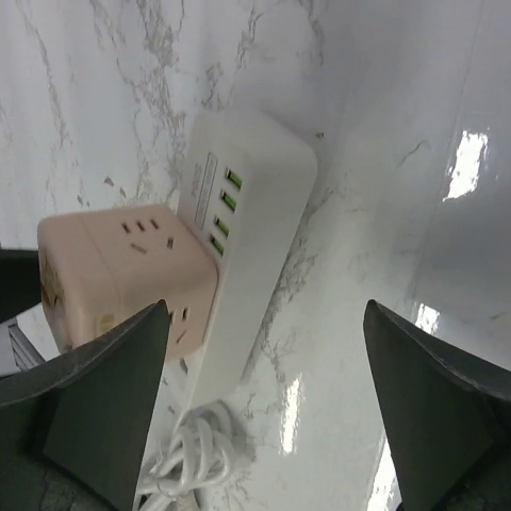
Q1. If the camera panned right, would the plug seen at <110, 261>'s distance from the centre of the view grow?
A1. yes

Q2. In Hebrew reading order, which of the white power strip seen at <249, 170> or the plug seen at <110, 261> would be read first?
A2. the white power strip

